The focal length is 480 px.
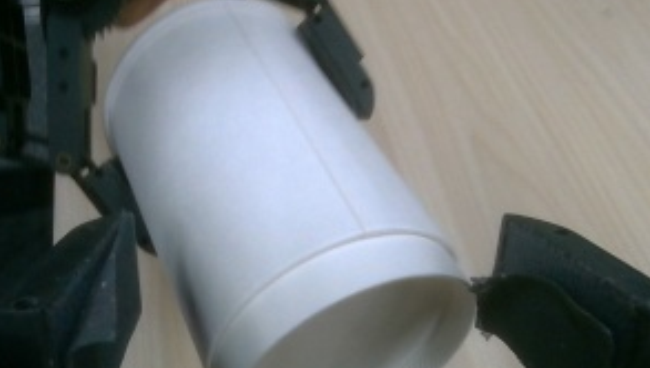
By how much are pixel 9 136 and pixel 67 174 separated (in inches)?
0.90

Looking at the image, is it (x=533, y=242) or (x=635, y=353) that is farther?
(x=533, y=242)

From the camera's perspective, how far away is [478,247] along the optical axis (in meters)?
0.26

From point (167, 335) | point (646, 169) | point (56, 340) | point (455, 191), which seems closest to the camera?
point (56, 340)

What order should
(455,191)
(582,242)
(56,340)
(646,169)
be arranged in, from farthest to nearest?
(646,169) > (455,191) > (582,242) > (56,340)

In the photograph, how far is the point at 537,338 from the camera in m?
0.09

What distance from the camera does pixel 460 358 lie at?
22.9cm

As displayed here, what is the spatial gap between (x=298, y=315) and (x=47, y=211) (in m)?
0.31

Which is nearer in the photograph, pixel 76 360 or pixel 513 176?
pixel 76 360

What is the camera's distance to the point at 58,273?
0.07m

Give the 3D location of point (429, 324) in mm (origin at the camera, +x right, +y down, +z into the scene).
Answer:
(22, 30, 104)

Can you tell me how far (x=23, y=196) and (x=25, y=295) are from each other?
15.67 inches

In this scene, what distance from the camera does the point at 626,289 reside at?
7.2 cm

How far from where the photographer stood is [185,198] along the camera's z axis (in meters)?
0.12

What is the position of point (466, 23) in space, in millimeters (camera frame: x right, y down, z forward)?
(96, -110, 348)

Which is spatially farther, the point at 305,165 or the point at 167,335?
the point at 167,335

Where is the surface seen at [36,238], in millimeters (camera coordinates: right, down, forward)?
(-196, 37, 306)

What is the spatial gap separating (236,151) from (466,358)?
168 mm

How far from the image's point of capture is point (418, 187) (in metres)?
0.27

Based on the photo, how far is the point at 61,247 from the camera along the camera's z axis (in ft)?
0.25

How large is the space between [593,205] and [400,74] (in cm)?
13.4

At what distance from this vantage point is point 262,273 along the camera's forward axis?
100mm

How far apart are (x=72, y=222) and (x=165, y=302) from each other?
2.53 inches
